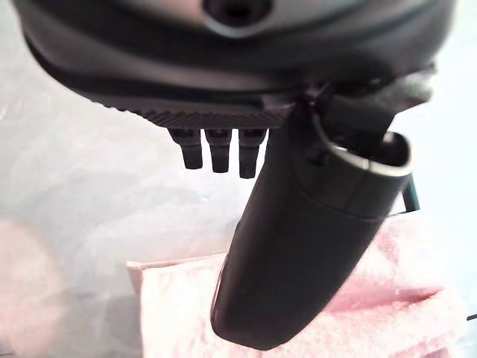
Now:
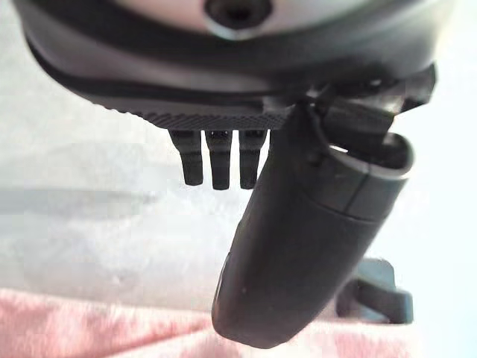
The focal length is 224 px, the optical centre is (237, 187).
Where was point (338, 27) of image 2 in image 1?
on the gripper
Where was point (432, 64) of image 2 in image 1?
on the gripper
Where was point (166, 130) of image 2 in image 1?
on the gripper
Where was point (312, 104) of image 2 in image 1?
on the gripper
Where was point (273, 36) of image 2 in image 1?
on the gripper
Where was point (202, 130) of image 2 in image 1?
on the gripper
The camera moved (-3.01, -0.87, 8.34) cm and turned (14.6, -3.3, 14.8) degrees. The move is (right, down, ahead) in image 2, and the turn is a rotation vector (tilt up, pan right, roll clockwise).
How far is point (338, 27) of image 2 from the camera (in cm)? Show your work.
Match in image 1: it moves with the camera, so can't triangulate
Depth by eye ~ 4.1 cm
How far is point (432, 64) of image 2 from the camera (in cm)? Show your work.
Match in image 1: it moves with the camera, so can't triangulate
Depth by eye ~ 6.0 cm
